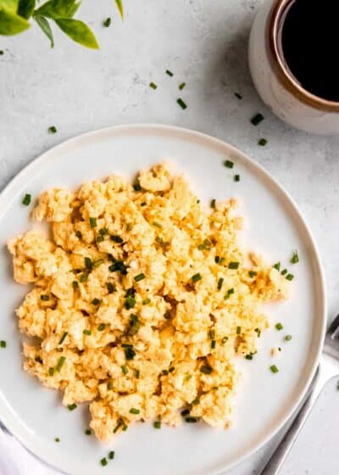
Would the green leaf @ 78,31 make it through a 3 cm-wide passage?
yep

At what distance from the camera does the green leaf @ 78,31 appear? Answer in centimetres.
Depth: 61 cm.

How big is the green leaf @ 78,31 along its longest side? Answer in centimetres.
close to 3 cm

